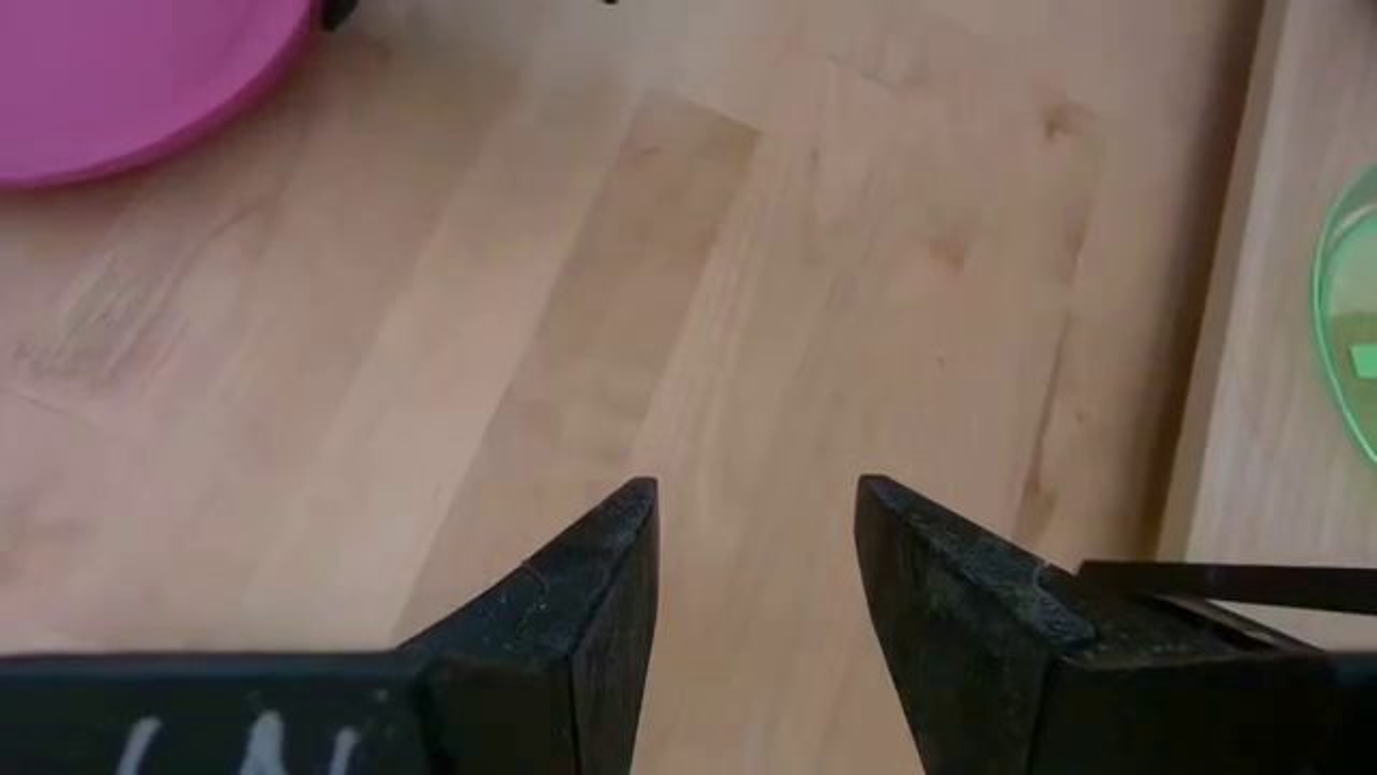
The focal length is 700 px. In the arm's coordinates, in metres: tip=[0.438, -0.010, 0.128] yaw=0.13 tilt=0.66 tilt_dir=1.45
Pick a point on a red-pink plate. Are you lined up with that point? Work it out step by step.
Red-pink plate: at (132, 74)
Where the gripper would land if it went straight down: (653, 560)
Gap right in the image ≈ -0.183 m
Gap up in the image ≈ 0.158 m
Image right, in the arm's axes = (cos(yaw), sin(yaw)) = (cos(0.13), sin(0.13)) = (0.992, 0.130)
Image up, in the arm's axes = (-sin(yaw), cos(yaw)) = (-0.130, 0.992)
Move = gap right × image right + gap up × image up = -0.183 × (0.992, 0.130) + 0.158 × (-0.130, 0.992) = (-0.202, 0.133) m
New position = tip + move = (0.438, -0.010) + (-0.202, 0.133) = (0.236, 0.123) m
Distance to move = √((-0.202)² + 0.133²) = 0.242 m
Lined up (within 0.02 m)? 0.242 ≥ 0.02, so no
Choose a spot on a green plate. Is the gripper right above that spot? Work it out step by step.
Green plate: at (1337, 287)
Where the gripper would land if it went straight down: (653, 560)
Gap right in the image ≈ 0.235 m
Gap up in the image ≈ 0.092 m
Image right, in the arm's axes = (cos(yaw), sin(yaw)) = (cos(0.13), sin(0.13)) = (0.992, 0.130)
Image up, in the arm's axes = (-sin(yaw), cos(yaw)) = (-0.130, 0.992)
Move = gap right × image right + gap up × image up = 0.235 × (0.992, 0.130) + 0.092 × (-0.130, 0.992) = (0.221, 0.122) m
New position = tip + move = (0.438, -0.010) + (0.221, 0.122) = (0.659, 0.112) m
Distance to move = √(0.221² + 0.122²) = 0.252 m
Lined up (within 0.02 m)? 0.252 ≥ 0.02, so no
